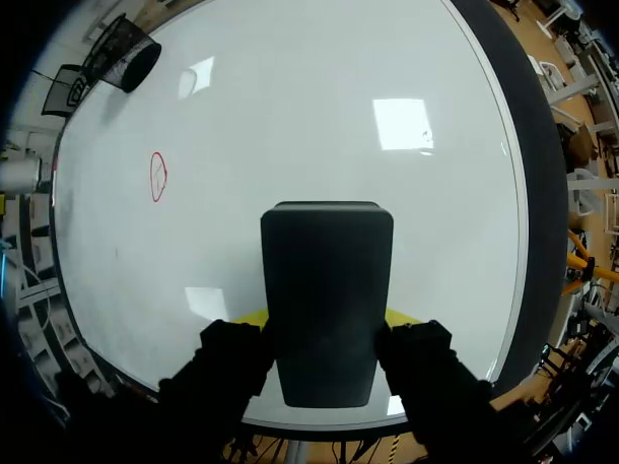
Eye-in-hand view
**Question:** Work out how far the spot at pixel column 290, row 184 is from the camera's viewpoint.
**Answer:** 0.15 m

**Question:** how far away is the spot at pixel column 184, row 285 from the camera in this shot
**Answer:** 0.17 m

**Question:** The spot at pixel column 280, row 137 from the spot at pixel column 184, row 285, distance?
**Answer:** 0.15 m

**Question:** Looking at this photo, is the spot at pixel column 365, row 290 or the spot at pixel column 202, row 233 farther from where the picture was taken?
**Answer:** The spot at pixel column 202, row 233

**Question:** What is the direct line distance between the spot at pixel column 332, row 136 and the spot at pixel column 365, row 290?
**Answer:** 0.11 m

**Question:** How distant is the spot at pixel column 202, row 233 from the spot at pixel column 268, row 164?
**Answer:** 0.08 m

**Question:** Work out how far the spot at pixel column 280, row 137 is from the camera's viewpoint.
**Answer:** 0.14 m

